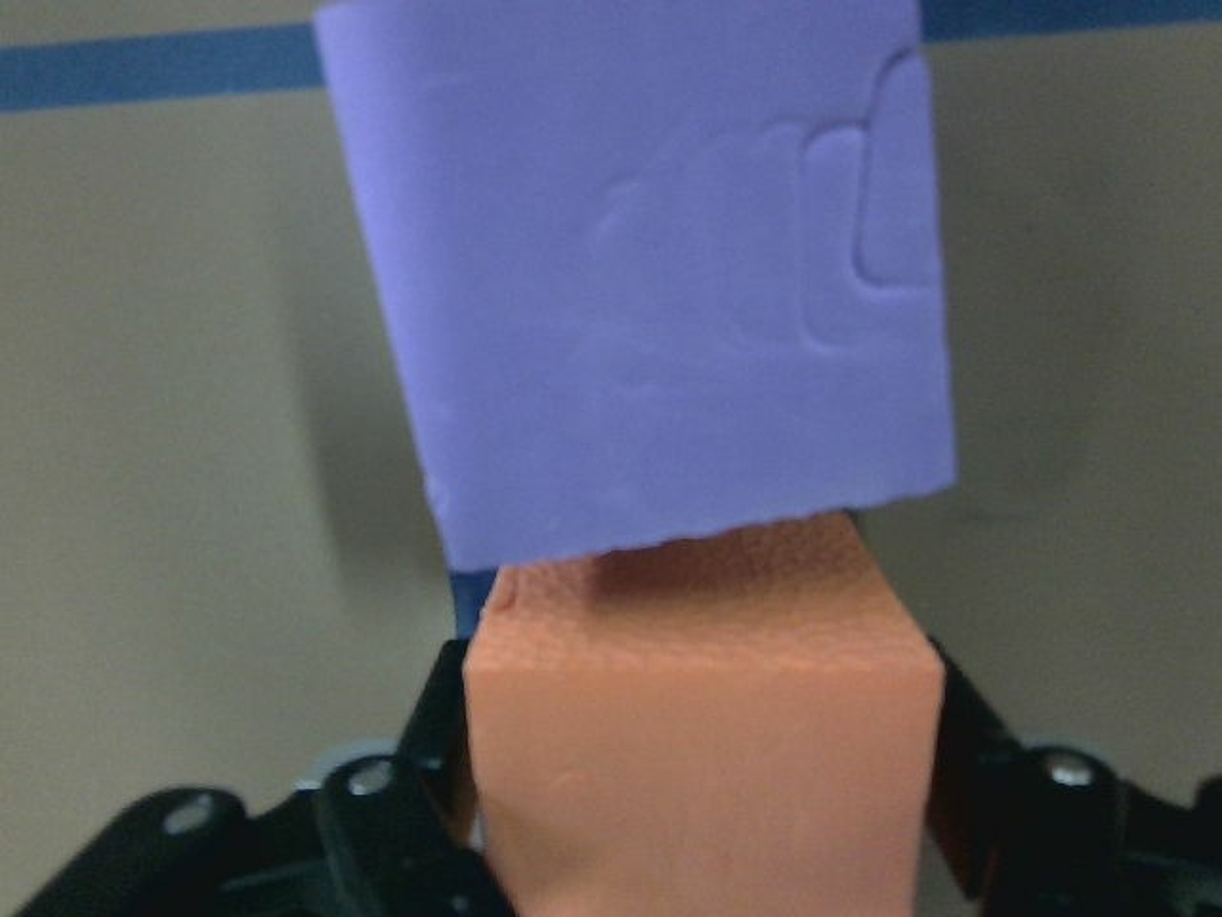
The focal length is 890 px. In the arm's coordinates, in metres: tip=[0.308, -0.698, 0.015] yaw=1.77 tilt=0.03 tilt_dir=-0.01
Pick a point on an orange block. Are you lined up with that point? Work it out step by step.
Orange block: pixel (697, 767)
Going straight down, the gripper lands at: (691, 672)
Gap right in the picture ≈ -0.001 m
Gap up in the picture ≈ 0.012 m (as if seen from straight overhead; perspective puts the point's pixel below the landing spot)
Picture right, in the arm's axes = (cos(yaw), sin(yaw)) = (cos(1.77), sin(1.77)) = (-0.198, 0.980)
Picture up, in the arm's axes = (-sin(yaw), cos(yaw)) = (-0.980, -0.198)
Move = gap right · picture right + gap up · picture up = -0.001 · (-0.198, 0.980) + 0.012 · (-0.980, -0.198) = (-0.012, -0.003) m
New position = tip + move = (0.308, -0.698) + (-0.012, -0.003) = (0.296, -0.701) m
Length of the move = √((-0.012)² + (-0.003)²) = 0.012 m
Lined up (within 0.02 m)? 0.012 < 0.02, so yes
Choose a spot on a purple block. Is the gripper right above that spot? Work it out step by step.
Purple block: pixel (640, 287)
Going straight down, the gripper lands at: (691, 672)
Gap right in the picture ≈ -0.007 m
Gap up in the picture ≈ 0.071 m
Picture right, in the arm's axes = (cos(yaw), sin(yaw)) = (cos(1.77), sin(1.77)) = (-0.198, 0.980)
Picture up, in the arm's axes = (-sin(yaw), cos(yaw)) = (-0.980, -0.198)
Move = gap right · picture right + gap up · picture up = -0.007 · (-0.198, 0.980) + 0.071 · (-0.980, -0.198) = (-0.068, -0.021) m
New position = tip + move = (0.308, -0.698) + (-0.068, -0.021) = (0.240, -0.719) m
Length of the move = √((-0.068)² + (-0.021)²) = 0.071 m
Lined up (within 0.02 m)? 0.071 ≥ 0.02, so no
